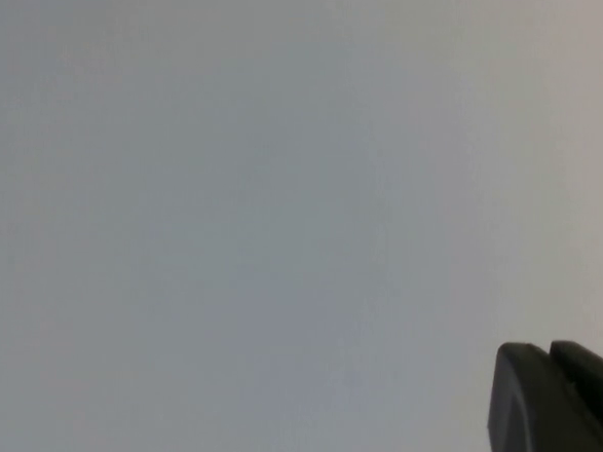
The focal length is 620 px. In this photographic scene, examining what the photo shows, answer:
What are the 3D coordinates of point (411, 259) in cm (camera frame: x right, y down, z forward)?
(6.6, 2.0, 37.2)

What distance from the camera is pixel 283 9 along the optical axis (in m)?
0.370

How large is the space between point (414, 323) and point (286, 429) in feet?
0.325

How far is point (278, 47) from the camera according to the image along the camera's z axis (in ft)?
1.213

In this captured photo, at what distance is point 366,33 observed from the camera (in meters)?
0.372

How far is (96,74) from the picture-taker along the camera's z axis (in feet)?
1.202

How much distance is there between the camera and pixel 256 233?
1.210ft

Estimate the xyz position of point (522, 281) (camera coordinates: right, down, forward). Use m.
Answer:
(0.132, 0.034, 0.374)

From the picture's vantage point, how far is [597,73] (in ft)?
1.237

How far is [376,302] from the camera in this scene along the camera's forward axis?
0.371 metres

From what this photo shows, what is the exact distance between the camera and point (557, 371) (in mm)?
97

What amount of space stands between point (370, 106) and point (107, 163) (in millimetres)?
159

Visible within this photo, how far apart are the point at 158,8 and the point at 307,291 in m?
0.188

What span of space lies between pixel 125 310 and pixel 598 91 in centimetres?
31.1

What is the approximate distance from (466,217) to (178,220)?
0.172m

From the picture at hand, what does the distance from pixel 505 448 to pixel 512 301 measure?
28.6cm

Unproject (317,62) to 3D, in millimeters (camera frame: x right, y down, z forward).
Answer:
(10, -98, 371)

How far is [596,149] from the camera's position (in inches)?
14.83
